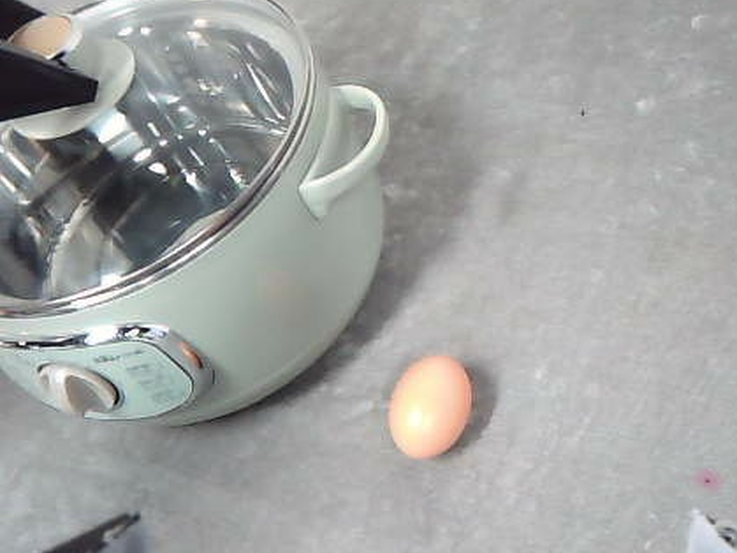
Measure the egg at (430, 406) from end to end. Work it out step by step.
True size ≈ 5.2 cm
Edges: (430, 358), (430, 457)
Size in pixels = 457 - 358 = 99 px
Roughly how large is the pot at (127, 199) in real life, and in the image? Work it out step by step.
True size ≈ 23.4 cm
Edges: (5, 373), (307, 40)
Size in pixels = √((307 - 5)² + (373 - 40)²) = 450 px
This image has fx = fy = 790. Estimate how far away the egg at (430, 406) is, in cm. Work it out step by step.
Depth = focal length × true size / size in pixels = 790 × 5.2 / 99 = 41.5 cm
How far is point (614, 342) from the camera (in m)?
0.44
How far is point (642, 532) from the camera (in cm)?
38.5
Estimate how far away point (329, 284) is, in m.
0.43
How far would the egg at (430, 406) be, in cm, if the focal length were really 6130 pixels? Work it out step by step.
Depth = focal length × true size / size in pixels = 6130 × 5.2 / 99 = 322.0 cm
